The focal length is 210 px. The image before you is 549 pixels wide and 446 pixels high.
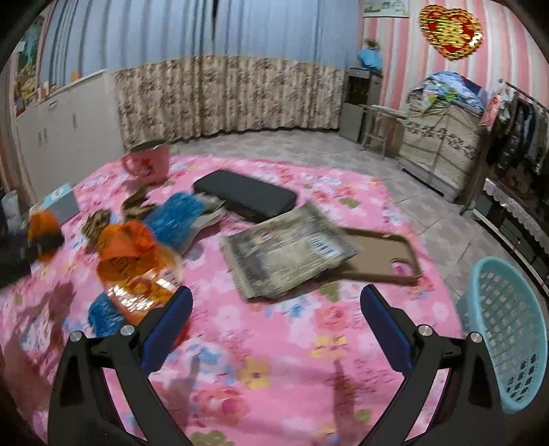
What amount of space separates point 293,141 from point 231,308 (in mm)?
2269

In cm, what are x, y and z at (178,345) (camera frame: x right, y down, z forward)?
(-7.6, 9.5, 13.5)

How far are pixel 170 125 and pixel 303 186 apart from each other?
7.079 feet

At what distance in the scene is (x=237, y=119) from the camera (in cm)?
221.5

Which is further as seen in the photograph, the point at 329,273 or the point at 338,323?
the point at 329,273

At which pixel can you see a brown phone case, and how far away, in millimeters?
[381,254], 232 millimeters

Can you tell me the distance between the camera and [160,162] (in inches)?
12.43

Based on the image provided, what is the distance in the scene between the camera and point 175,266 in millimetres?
182

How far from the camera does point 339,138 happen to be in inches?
100.71

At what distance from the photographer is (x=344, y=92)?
2376 millimetres

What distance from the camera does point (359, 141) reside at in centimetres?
246.6

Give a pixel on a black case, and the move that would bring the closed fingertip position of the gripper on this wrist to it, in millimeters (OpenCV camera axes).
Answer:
(245,197), offset (-41, -74, 157)

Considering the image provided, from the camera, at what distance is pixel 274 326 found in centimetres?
16.1

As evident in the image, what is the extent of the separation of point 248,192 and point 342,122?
111.39 inches

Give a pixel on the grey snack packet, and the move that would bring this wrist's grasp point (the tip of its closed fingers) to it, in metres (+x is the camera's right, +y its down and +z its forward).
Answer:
(288, 247), offset (0.012, -0.014, 0.085)

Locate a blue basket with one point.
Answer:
[511,329]

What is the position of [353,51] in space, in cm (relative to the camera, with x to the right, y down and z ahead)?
(109.4, -242.3, 206.3)

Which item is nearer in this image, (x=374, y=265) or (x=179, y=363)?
(x=179, y=363)

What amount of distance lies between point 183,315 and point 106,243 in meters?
0.134

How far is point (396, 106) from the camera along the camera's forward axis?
2029 mm

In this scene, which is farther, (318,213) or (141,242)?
(318,213)
